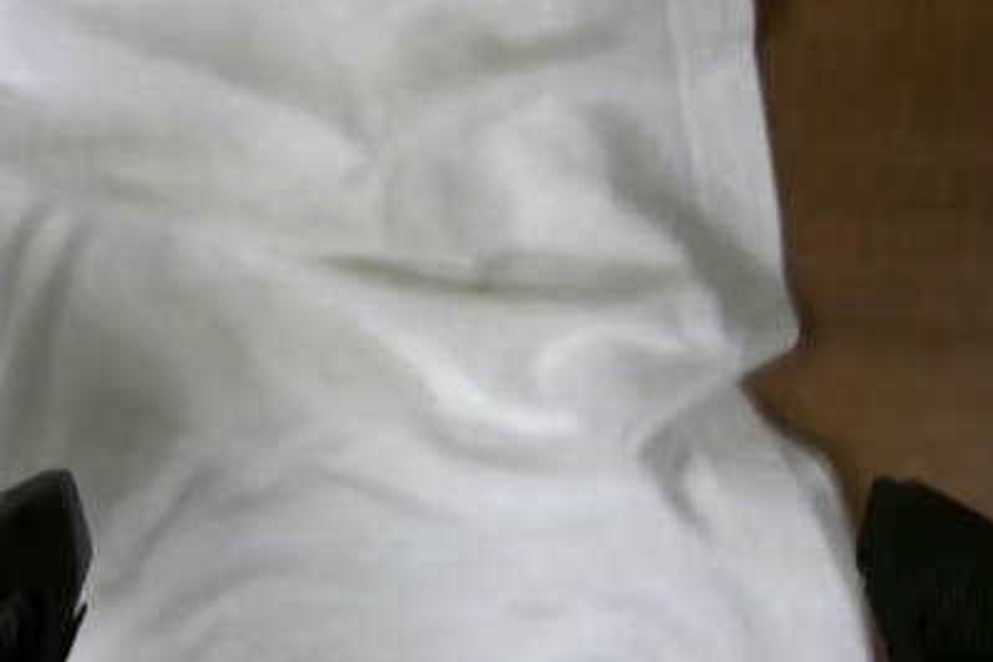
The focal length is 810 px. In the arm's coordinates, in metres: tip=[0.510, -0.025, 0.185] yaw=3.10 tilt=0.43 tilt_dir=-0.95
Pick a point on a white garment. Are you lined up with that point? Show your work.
White garment: pixel (240, 180)
Going straight down, the gripper lands at: (642, 267)
Gap right in the picture ≈ -0.160 m
Gap up in the picture ≈ 0.027 m
Picture right, in the arm's axes = (cos(yaw), sin(yaw)) = (cos(3.10), sin(3.10)) = (-0.999, 0.042)
Picture up, in the arm's axes = (-sin(yaw), cos(yaw)) = (-0.042, -0.999)
Move = gap right × picture right + gap up × picture up = -0.160 × (-0.999, 0.042) + 0.027 × (-0.042, -0.999) = (0.159, -0.034) m
Target = tip + move = (0.510, -0.025) + (0.159, -0.034) = (0.669, -0.059) m
Length of the move = √(0.159² + (-0.034)²) = 0.163 m
Lined up (within 0.02 m)? 0.163 ≥ 0.02, so no
